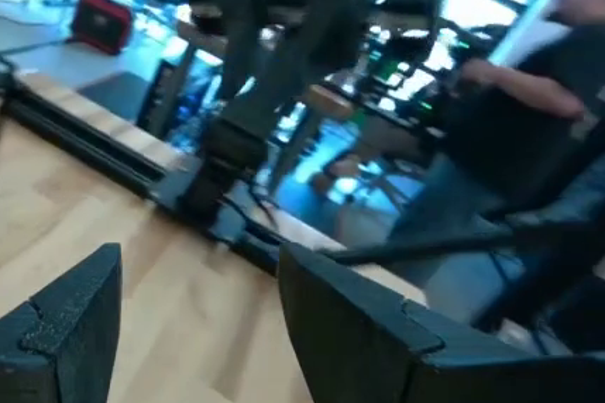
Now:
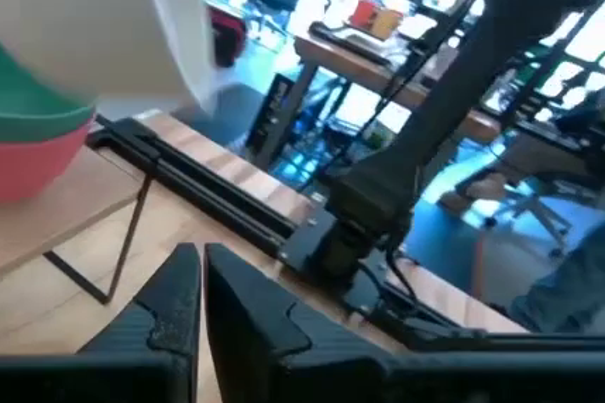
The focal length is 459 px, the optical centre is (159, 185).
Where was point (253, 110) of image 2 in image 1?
[139, 97]
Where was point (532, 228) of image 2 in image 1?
[381, 203]
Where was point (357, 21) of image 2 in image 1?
hidden
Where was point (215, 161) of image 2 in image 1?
[92, 117]
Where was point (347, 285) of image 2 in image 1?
[213, 218]
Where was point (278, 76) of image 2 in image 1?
[162, 62]
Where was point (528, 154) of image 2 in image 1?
[375, 134]
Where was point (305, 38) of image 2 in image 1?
[186, 23]
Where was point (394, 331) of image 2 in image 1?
[252, 257]
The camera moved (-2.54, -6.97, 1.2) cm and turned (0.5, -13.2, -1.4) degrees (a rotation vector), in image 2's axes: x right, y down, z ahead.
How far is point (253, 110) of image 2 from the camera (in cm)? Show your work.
Match in image 1: (139, 97)
Lens distortion: small
Corrected for the turn = (139, 97) rotated by (-0.5, 13.2, 1.4) degrees = (248, 101)
Disparity in y = 101 - 110 = -9 px, too small to triangulate
Depth by eye ≈ 332.2 cm
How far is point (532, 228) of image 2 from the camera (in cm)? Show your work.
Match in image 1: (381, 203)
Lens distortion: too large to triangulate
Depth by eye ≈ 304.4 cm
